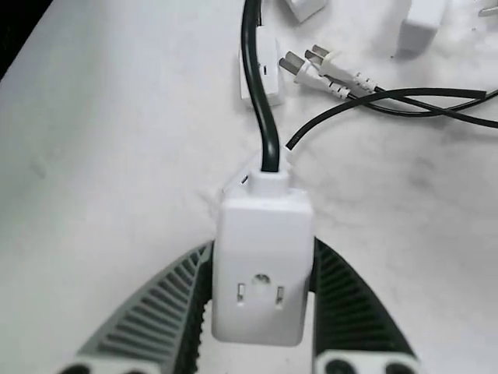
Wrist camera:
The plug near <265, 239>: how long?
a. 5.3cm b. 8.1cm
a. 5.3cm
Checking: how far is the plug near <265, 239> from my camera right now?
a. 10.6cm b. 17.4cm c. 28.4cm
a. 10.6cm
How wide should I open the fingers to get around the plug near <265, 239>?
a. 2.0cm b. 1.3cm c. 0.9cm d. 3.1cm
d. 3.1cm
